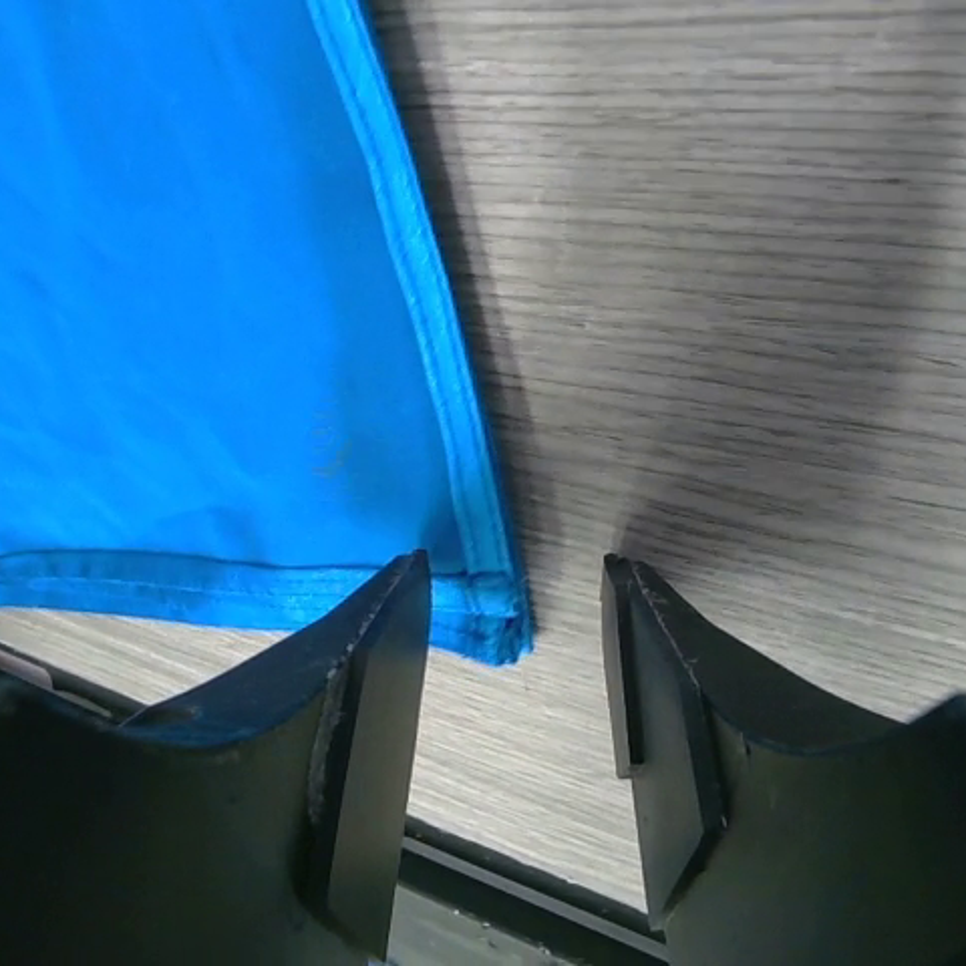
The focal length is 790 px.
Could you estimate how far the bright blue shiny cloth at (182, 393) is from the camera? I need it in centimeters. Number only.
17.8
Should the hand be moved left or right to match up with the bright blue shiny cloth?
left
